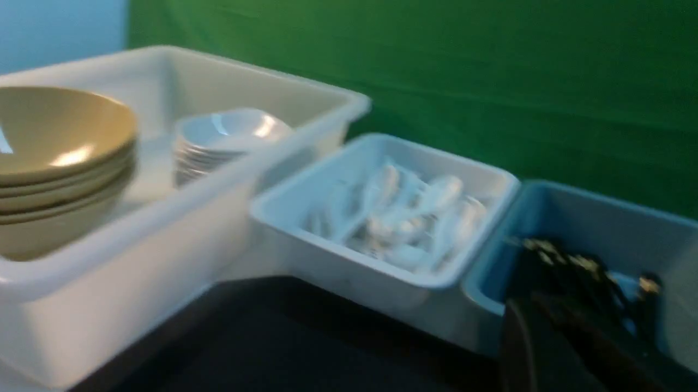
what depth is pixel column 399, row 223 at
0.522 m
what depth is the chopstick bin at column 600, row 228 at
0.610 m
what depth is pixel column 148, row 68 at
0.798 m
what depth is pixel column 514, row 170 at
0.668 m
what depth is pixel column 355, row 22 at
0.700 m
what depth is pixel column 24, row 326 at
0.357 m
